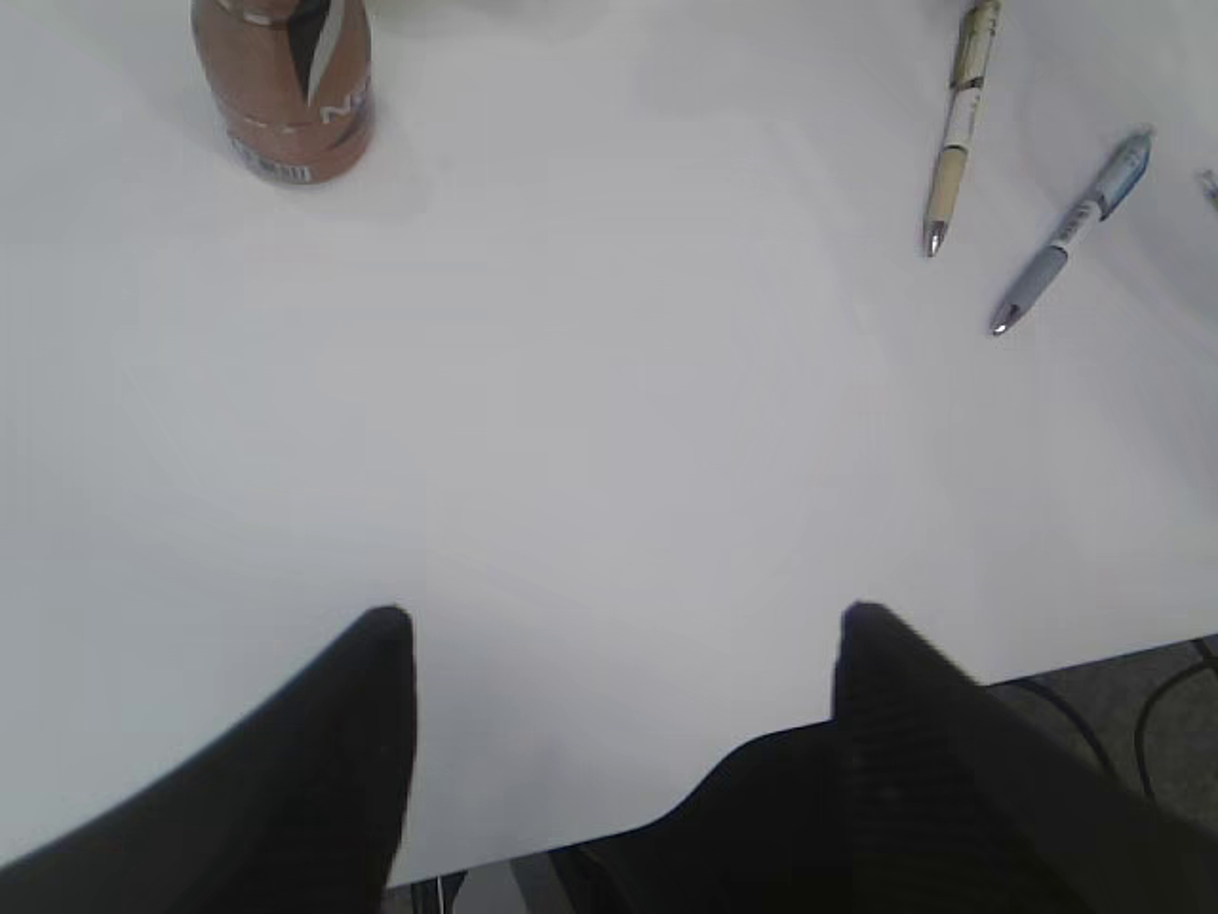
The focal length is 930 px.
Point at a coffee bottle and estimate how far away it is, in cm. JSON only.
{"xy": [286, 86], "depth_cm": 30.5}
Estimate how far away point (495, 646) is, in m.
0.37
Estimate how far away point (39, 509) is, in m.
0.34
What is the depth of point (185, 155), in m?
0.37
